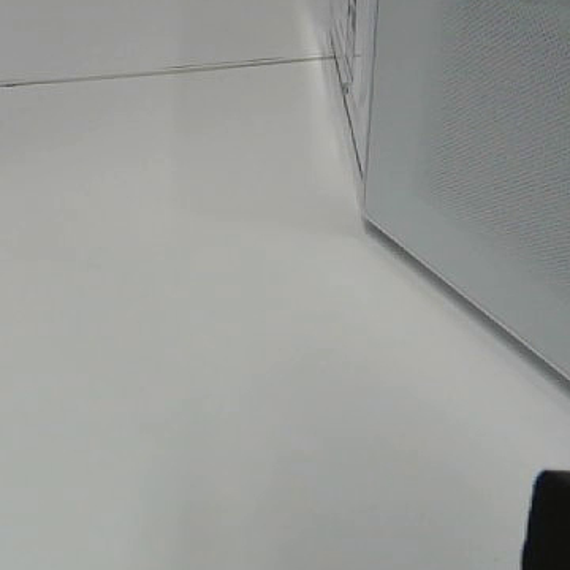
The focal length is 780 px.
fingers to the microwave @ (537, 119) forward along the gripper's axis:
270 mm.
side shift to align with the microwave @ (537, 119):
Right by 154 mm.
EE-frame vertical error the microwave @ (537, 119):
Up by 33 mm.
